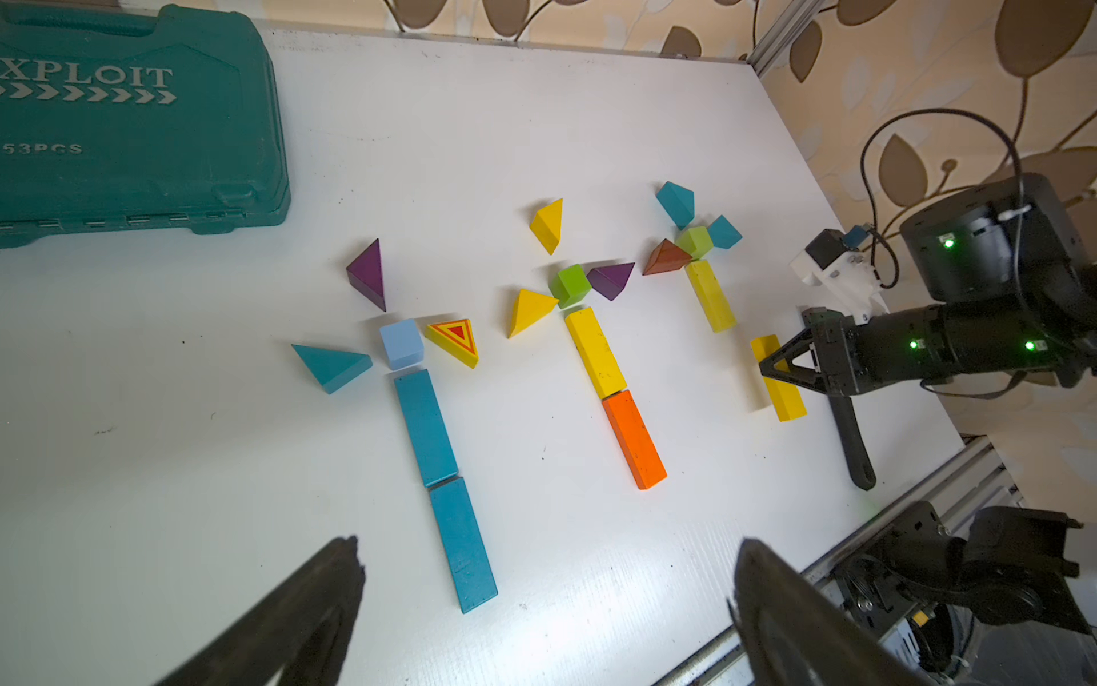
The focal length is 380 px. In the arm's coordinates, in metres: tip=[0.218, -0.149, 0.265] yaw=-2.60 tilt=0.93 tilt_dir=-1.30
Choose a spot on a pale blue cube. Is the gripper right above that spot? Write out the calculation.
Pale blue cube: at (401, 343)
Where the gripper would land: (449, 534)
Gap right in the picture ≈ -0.055 m
Gap up in the picture ≈ 0.138 m
Picture right, in the arm's axes = (cos(yaw), sin(yaw)) = (cos(-2.60), sin(-2.60)) = (-0.857, -0.516)
Picture up, in the arm's axes = (-sin(yaw), cos(yaw)) = (0.516, -0.857)
Move = gap right × picture right + gap up × picture up = -0.055 × (-0.857, -0.516) + 0.138 × (0.516, -0.857) = (0.118, -0.090) m
Goal = tip + move = (0.218, -0.149) + (0.118, -0.090) = (0.336, -0.239) m
Length of the move = √(0.118² + (-0.090)²) = 0.148 m
Lined up (within 0.02 m)? 0.148 ≥ 0.02, so no
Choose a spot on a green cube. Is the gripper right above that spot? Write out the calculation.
Green cube: at (570, 284)
Where the gripper would land: (449, 534)
Gap right in the picture ≈ 0.101 m
Gap up in the picture ≈ 0.220 m
Picture right, in the arm's axes = (cos(yaw), sin(yaw)) = (cos(-2.60), sin(-2.60)) = (-0.857, -0.516)
Picture up, in the arm's axes = (-sin(yaw), cos(yaw)) = (0.516, -0.857)
Move = gap right × picture right + gap up × picture up = 0.101 × (-0.857, -0.516) + 0.220 × (0.516, -0.857) = (0.027, -0.241) m
Goal = tip + move = (0.218, -0.149) + (0.027, -0.241) = (0.245, -0.390) m
Length of the move = √(0.027² + (-0.241)²) = 0.243 m
Lined up (within 0.02 m)? 0.243 ≥ 0.02, so no
